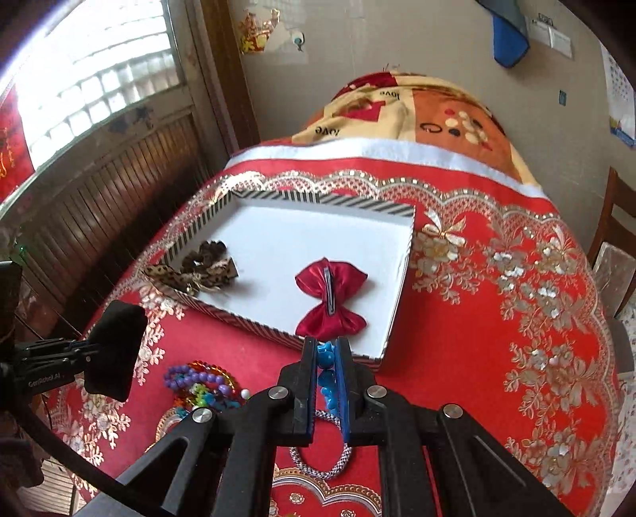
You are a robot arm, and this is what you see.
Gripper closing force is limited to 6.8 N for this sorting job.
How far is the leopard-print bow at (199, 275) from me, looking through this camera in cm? roughly 29.5 cm
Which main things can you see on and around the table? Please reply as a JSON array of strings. ["white tray with striped rim", "dark red bow", "leopard-print bow", "colourful beaded bands", "blue beaded band", "silvery beaded ring", "red patterned tablecloth", "orange and yellow cloth", "wooden chair", "black gripper"]
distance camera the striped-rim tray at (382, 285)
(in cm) roughly 27.4 cm
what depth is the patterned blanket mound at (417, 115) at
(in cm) roughly 43.5 cm
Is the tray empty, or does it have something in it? The tray has two bows in it, with plenty of bare space left.
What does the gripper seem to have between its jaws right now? It appears to have a bright blue beaded band between its jaws.
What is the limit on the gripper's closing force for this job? The closing force is limited to 6.8 N.
